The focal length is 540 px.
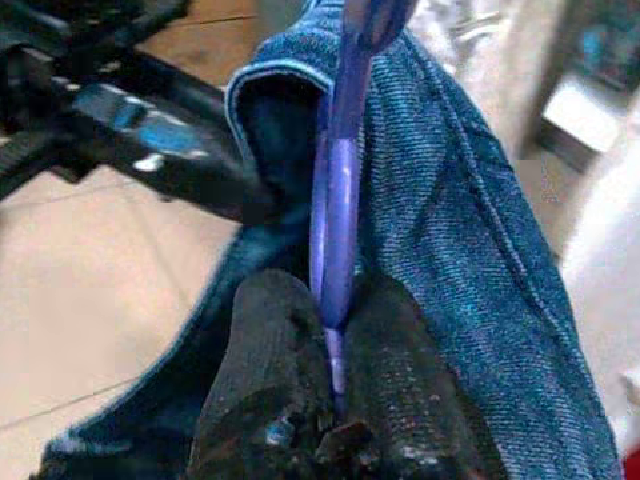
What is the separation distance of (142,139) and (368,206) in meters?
0.065

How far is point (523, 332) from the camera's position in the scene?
10.8cm

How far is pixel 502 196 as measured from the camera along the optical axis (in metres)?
0.119

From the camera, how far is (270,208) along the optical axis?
0.135m

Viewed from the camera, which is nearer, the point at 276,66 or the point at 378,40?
the point at 378,40

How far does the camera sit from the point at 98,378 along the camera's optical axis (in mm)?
851

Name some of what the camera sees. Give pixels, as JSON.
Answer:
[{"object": "purple hanger", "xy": [335, 214]}]

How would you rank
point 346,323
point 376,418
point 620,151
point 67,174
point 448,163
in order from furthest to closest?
point 620,151, point 67,174, point 448,163, point 346,323, point 376,418

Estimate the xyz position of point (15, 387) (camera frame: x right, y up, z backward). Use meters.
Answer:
(-0.493, -0.238, -0.825)

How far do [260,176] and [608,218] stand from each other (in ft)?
1.820

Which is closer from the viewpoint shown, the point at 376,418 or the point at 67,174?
the point at 376,418

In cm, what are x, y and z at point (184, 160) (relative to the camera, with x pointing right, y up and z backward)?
(-3.5, 2.0, -13.5)

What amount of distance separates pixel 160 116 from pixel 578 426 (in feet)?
0.393

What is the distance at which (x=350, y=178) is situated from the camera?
8.2 centimetres

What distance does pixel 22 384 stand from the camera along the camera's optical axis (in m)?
0.829

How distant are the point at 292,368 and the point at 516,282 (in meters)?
0.065

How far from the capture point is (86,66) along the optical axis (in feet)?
0.484

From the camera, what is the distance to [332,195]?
0.082 m
